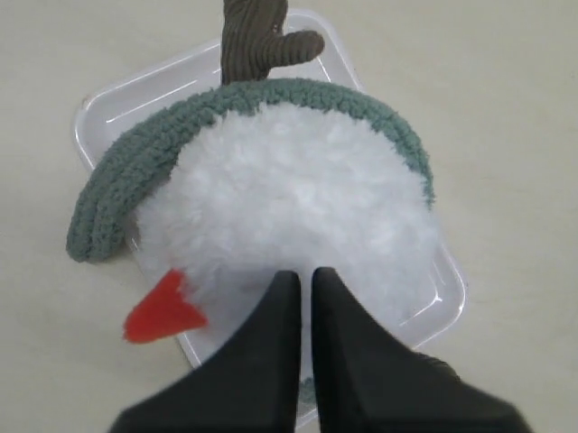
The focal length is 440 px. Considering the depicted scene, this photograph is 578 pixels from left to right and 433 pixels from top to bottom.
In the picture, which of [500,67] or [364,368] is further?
[500,67]

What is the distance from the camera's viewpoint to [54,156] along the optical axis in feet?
0.977

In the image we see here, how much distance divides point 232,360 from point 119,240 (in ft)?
0.716

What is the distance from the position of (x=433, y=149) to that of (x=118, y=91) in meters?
0.234

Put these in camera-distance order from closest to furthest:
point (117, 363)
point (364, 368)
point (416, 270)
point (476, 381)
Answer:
point (364, 368)
point (416, 270)
point (117, 363)
point (476, 381)

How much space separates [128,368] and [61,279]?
0.073 meters

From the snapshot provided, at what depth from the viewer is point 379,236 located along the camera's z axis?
0.145 metres

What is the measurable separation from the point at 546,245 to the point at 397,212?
263 mm

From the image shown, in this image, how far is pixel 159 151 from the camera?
19.1 centimetres

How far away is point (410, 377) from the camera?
0.214 ft

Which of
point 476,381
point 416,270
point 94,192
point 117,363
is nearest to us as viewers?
point 416,270

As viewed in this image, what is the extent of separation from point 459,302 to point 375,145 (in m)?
0.220

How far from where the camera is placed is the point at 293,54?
177 millimetres

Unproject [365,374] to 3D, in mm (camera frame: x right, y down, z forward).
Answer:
(11, 26, 67)

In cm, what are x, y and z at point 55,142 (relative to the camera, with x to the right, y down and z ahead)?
(-15.5, -3.7, 29.9)

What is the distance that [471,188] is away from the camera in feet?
1.141

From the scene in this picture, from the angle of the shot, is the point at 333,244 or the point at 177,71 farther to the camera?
the point at 177,71

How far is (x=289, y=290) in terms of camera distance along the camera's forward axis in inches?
4.02

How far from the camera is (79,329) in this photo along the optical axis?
0.291m

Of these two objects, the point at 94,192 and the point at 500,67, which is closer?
the point at 94,192

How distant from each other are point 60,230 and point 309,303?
224 millimetres

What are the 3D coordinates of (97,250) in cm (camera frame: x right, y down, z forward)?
(-11.4, 3.1, 27.0)

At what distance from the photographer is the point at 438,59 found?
35.4 centimetres
